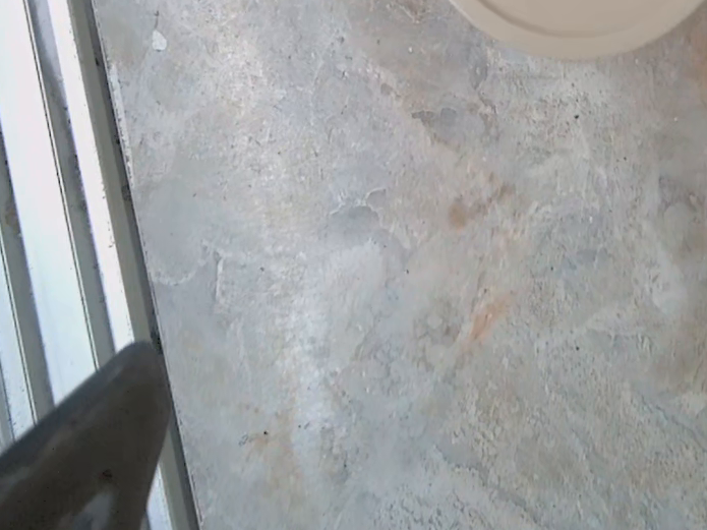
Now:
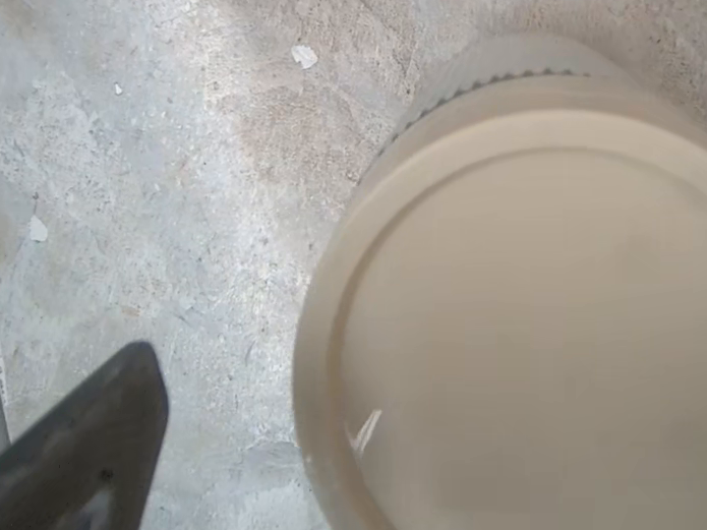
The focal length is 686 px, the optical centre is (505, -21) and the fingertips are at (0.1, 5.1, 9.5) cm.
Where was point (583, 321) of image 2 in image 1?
out of view
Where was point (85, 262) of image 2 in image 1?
[197, 65]
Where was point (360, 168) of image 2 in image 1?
out of view
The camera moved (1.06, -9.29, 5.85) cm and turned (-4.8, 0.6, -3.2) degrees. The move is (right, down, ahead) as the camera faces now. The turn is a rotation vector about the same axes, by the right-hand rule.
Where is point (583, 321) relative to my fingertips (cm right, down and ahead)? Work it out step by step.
In image 1: out of view, so can't triangulate
Depth ≈ 10.5 cm
Right of the camera ≈ 1.2 cm
Down from the camera ≈ 4.9 cm
Offset = (right, down, depth) - fingertips = (1.2, 4.9, 10.5) - (0.1, 5.1, 9.5) = (1.1, -0.2, 1.0) cm
Would the fingertips close on that exact spot? maybe
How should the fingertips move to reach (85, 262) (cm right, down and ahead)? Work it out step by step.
In image 1: (197, 65)
Lens distortion: small
Corrected for the turn = (197, 65) rotated by (4.8, -0.6, 3.2) degrees = (187, -10)
Disparity in y = -10 - 262 = -272 px
Pixels from centre = -10 - (-21) = 11 px
Depth = (focal length * move down - pixels from centre * move ahead) / disparity = (686 * (-9.29) - 11 * 5.85) / (-272) = (-6372.94 - 64.35) / (-272) = -6437.29 / (-272) = 23.7 cm
Right of the camera ≈ -14.5 cm
Down from the camera ≈ 9.1 cm
Offset = (right, down, depth) - fingertips = (-14.5, 9.1, 23.7) - (0.1, 5.1, 9.5) = (-14.6, 4.0, 14.2) cm
Would the fingertips close on that exact spot? no
